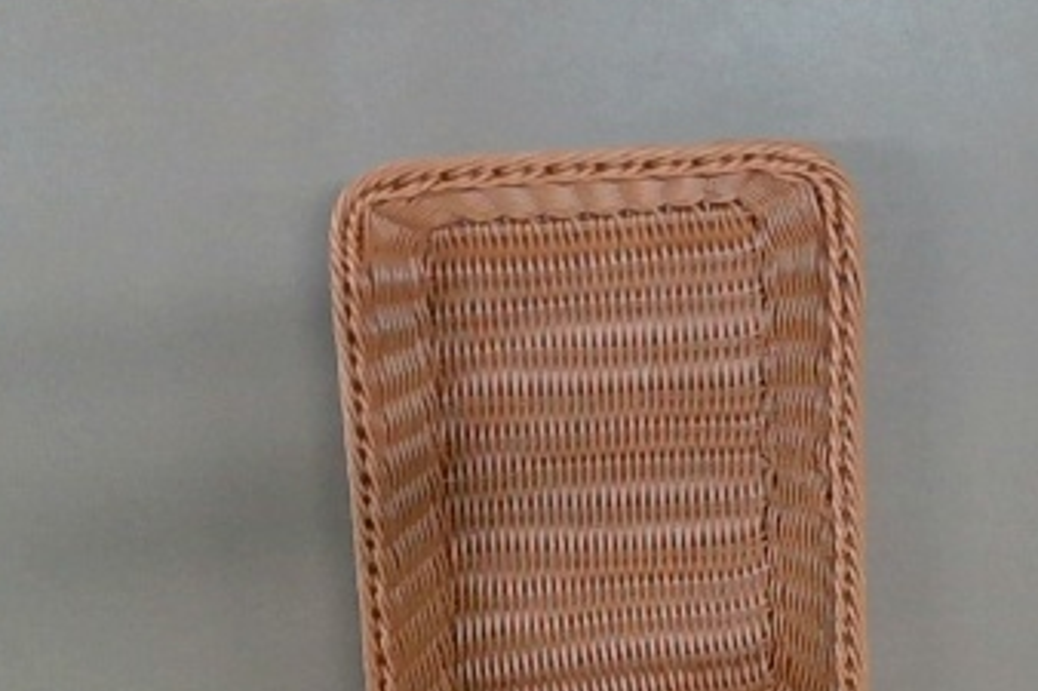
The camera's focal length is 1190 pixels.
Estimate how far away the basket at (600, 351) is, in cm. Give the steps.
Physical span ≈ 24.4 cm
Edges: (354, 506), (857, 478)
Span in pixels = √((857 − 354)² + (506 − 478)²) = 504 px
Distance from the camera = focal length × physical span ÷ span in pixels = 1190 × 24.4 ÷ 504 = 57.6 cm
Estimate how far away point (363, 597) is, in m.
0.582
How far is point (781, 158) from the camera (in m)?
0.550
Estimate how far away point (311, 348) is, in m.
0.620
